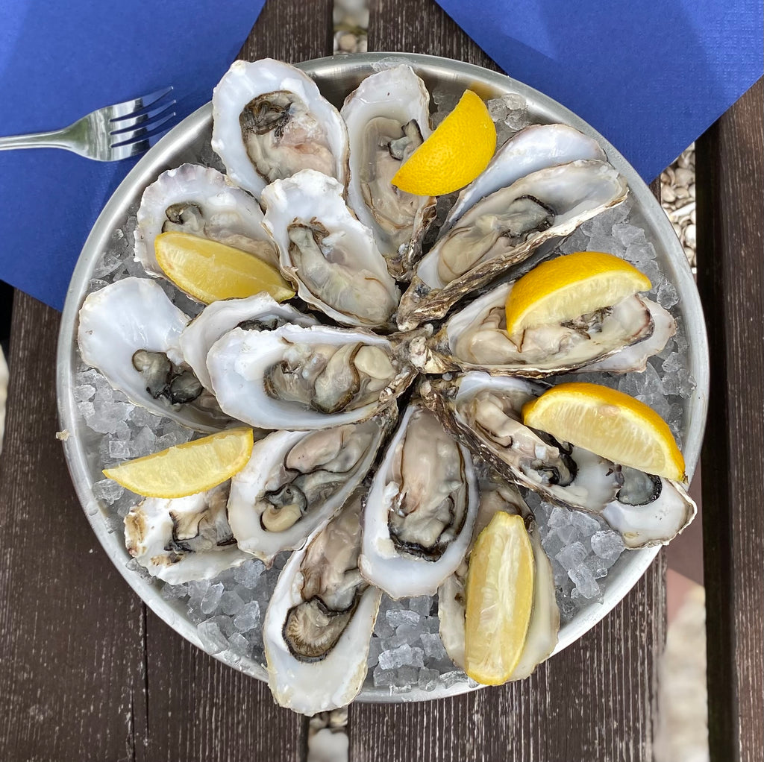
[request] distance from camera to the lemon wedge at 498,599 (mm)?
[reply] ~448 millimetres
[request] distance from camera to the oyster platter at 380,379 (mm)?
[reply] ~479 millimetres
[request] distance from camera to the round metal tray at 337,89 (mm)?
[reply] ~509 millimetres
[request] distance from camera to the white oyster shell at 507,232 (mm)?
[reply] ~485 millimetres
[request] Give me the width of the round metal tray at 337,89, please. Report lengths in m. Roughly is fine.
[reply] ~0.30 metres
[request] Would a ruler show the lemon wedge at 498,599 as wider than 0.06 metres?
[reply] no
